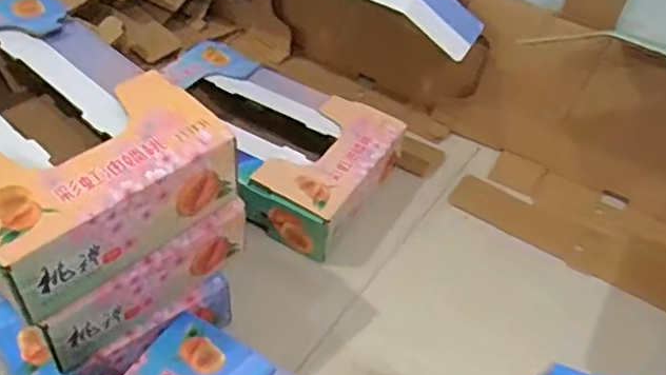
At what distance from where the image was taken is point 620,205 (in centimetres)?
102.1

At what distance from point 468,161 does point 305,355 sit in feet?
1.514

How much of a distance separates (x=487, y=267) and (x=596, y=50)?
37.6cm

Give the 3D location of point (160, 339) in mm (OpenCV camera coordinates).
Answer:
(-187, 165, 671)

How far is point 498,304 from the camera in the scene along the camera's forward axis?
0.876 meters

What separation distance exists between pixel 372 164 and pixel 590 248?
1.145 ft

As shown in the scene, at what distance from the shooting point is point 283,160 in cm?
89.6

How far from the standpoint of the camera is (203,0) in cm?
124.9

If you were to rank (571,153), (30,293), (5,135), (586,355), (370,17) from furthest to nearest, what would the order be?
(370,17) > (571,153) > (586,355) > (5,135) > (30,293)

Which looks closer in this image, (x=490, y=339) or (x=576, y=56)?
(x=490, y=339)

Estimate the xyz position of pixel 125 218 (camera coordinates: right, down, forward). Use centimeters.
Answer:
(-19.3, 2.9, 57.7)

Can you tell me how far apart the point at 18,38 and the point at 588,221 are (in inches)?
32.95

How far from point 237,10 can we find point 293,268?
0.593 meters

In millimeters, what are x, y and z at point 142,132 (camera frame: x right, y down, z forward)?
(-187, -54, 612)

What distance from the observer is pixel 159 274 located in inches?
26.14

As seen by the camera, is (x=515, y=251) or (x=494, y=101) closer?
(x=515, y=251)

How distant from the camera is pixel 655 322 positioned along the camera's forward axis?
2.769 ft

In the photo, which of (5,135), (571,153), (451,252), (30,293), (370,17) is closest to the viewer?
(30,293)

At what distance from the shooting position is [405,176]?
3.336 feet

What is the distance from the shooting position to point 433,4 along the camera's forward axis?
955mm

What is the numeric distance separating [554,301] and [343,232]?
0.310 meters

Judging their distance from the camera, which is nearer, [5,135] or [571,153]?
[5,135]

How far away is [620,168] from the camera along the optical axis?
101.9 cm
